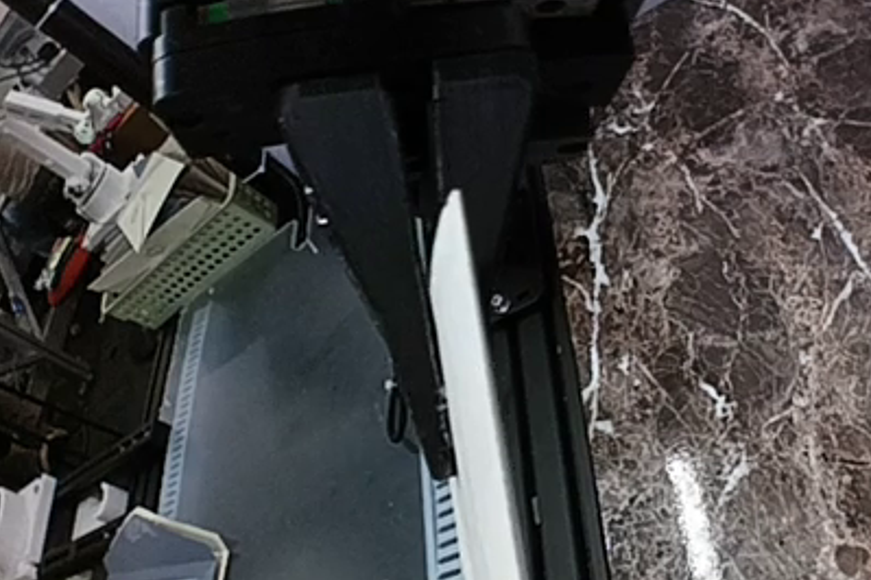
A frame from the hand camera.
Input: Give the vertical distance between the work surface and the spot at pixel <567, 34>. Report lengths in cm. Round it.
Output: It's 28 cm up.
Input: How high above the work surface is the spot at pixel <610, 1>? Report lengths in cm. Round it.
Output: Its height is 28 cm.
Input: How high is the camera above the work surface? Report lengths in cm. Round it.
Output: It's 36 cm up.
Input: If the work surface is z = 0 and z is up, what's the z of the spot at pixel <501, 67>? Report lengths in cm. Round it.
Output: Its height is 29 cm.
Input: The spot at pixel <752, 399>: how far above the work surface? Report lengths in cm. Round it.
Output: It's 0 cm up.
